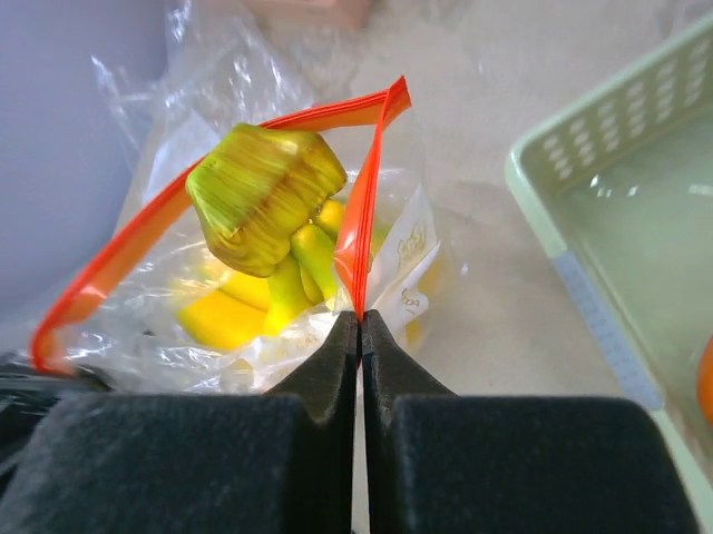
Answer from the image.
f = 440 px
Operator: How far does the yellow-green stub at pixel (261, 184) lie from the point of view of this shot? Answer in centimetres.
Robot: Approximately 14.9 cm.
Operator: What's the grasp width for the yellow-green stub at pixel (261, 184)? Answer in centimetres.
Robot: Approximately 5.3 cm.
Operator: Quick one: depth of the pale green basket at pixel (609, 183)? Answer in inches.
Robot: Approximately 10.9 in.
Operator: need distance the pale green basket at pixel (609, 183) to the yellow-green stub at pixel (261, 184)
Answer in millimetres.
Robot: Approximately 231 mm.
